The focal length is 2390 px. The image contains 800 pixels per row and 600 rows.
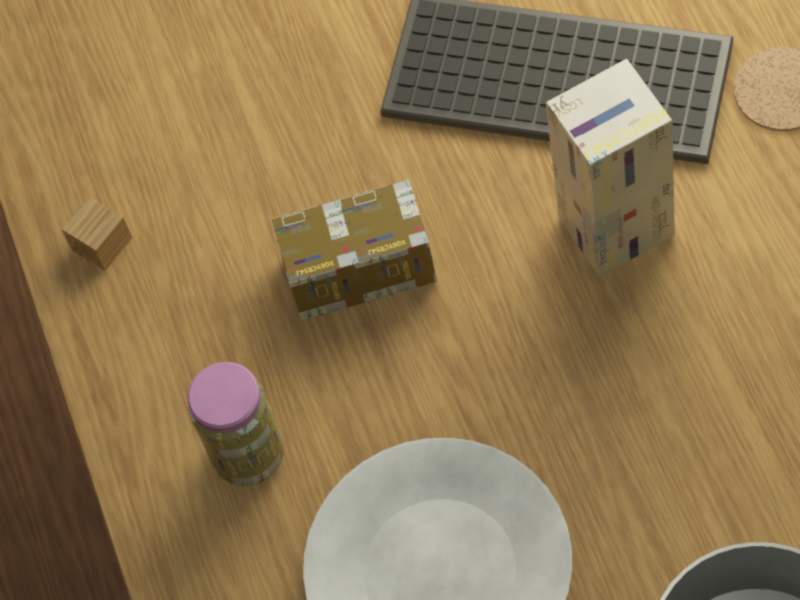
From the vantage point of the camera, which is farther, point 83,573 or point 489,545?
point 83,573

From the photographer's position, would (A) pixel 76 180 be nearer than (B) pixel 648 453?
No

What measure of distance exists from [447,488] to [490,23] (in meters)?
0.457

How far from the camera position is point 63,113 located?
7.294 feet

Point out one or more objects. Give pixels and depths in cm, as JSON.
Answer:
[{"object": "box", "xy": [613, 166], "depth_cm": 193.1}, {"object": "block", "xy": [97, 233], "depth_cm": 211.4}]

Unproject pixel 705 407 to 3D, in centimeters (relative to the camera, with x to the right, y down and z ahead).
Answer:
(25.8, 9.1, 201.6)

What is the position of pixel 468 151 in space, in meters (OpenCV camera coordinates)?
(0.062, -0.134, 2.155)

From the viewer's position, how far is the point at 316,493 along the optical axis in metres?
2.021

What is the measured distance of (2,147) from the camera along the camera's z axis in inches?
87.16

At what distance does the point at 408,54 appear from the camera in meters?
2.189

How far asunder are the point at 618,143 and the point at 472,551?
1.178ft

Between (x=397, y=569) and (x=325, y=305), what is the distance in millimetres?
251

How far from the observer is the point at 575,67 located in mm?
2163

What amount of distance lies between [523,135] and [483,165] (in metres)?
0.045

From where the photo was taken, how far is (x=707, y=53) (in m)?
2.154

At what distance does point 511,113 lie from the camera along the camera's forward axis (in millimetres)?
2148

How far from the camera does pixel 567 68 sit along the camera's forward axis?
216.7 cm

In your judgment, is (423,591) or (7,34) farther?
(7,34)
